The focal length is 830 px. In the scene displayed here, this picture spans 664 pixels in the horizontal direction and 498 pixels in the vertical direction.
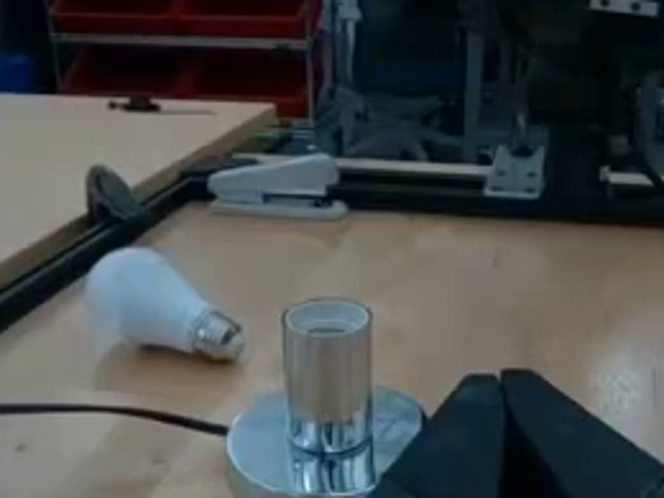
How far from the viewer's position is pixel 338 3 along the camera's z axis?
3481mm

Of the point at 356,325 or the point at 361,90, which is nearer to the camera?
the point at 356,325

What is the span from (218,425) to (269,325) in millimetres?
114

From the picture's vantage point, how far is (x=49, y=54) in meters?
3.672

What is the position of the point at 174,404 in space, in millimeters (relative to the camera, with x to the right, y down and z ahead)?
(-83, 84, 452)

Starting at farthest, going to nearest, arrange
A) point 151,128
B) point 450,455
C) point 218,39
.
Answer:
1. point 218,39
2. point 151,128
3. point 450,455

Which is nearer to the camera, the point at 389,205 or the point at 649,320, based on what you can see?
the point at 649,320

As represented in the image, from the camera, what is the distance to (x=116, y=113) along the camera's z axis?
1.148m

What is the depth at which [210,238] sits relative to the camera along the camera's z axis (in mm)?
692

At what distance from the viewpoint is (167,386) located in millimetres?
470

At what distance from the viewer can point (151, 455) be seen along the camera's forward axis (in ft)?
1.334

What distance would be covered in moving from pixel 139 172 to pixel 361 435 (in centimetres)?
57.5

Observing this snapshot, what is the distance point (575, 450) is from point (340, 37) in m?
3.558

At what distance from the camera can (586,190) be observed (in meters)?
0.713

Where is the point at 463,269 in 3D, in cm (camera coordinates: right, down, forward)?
(9.9, 1.5, 61.2)

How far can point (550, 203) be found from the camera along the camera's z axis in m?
0.709

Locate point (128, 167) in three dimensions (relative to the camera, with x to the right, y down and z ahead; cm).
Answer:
(-21.0, -8.5, 89.6)

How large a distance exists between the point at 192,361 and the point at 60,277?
16.0cm

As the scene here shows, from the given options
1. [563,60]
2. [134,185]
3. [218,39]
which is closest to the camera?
[563,60]

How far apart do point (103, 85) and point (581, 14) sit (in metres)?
3.314

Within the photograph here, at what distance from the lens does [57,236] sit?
0.712 m

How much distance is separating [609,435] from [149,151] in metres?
0.910

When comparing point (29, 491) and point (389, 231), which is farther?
point (389, 231)
